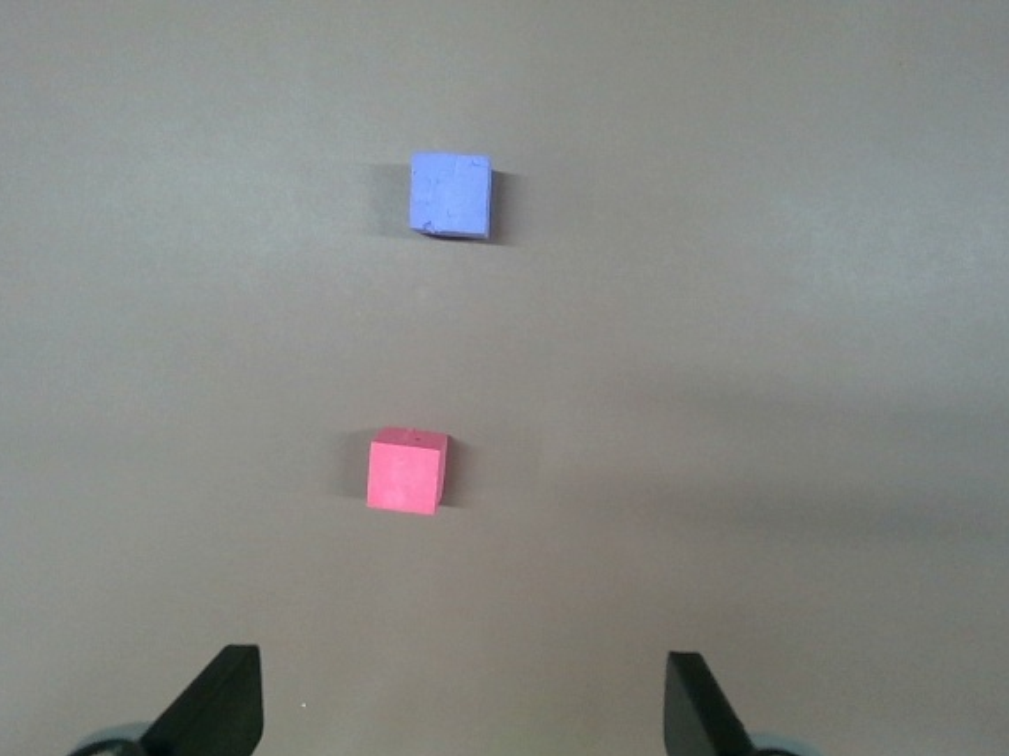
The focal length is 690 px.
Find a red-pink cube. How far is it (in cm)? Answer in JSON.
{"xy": [407, 472], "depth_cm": 58.3}
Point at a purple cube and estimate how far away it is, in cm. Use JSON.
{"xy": [451, 195], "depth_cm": 53.7}
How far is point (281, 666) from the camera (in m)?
0.690
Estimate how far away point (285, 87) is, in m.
0.576
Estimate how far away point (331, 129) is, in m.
0.583
